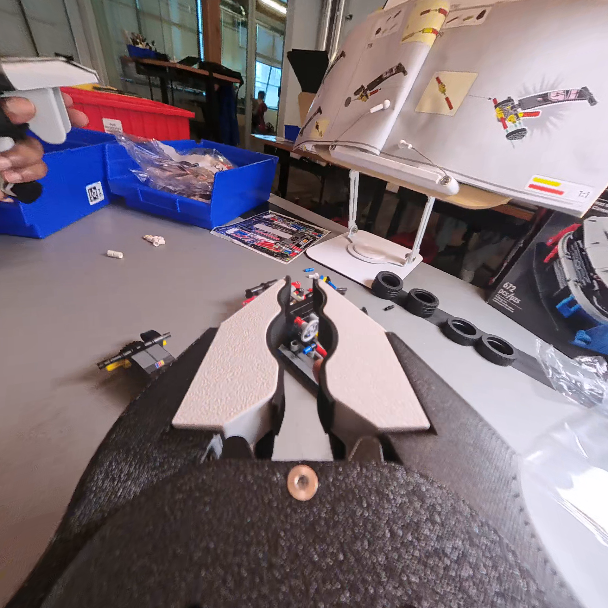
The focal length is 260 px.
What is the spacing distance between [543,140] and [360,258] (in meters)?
0.264

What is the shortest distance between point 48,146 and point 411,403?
0.770 metres

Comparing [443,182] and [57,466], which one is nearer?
[57,466]

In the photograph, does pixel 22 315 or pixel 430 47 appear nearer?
pixel 22 315

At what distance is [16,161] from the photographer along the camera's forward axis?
255mm

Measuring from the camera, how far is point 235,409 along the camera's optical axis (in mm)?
67

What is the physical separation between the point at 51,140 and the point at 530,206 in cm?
176.8

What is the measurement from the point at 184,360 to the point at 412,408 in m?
0.069

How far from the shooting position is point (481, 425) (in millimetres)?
64

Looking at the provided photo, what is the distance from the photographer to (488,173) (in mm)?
299

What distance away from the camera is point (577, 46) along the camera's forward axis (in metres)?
0.262

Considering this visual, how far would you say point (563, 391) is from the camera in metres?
0.283

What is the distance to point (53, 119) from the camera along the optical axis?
0.244 m

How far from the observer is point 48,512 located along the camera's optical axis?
143 mm

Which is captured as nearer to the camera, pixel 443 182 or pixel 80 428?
pixel 80 428

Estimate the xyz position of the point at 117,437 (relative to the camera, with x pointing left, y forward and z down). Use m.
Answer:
(0.044, 0.061, 0.032)

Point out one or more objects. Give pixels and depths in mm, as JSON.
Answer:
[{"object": "sticker sheet", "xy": [273, 237], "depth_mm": 493}, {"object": "small black-and-yellow sub-assembly", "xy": [138, 355], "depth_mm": 203}]

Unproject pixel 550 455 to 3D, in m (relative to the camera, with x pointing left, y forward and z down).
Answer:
(-0.206, 0.213, 0.126)
